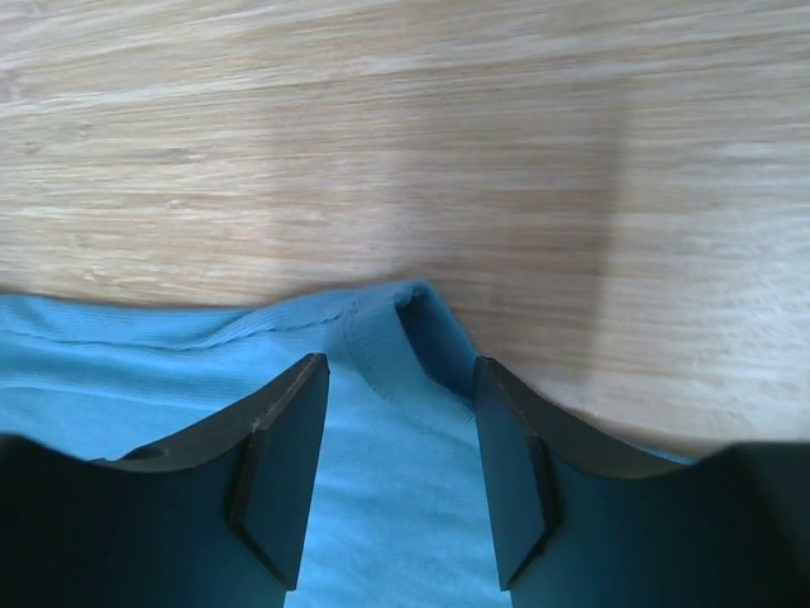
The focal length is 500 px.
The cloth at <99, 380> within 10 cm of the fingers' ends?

nope

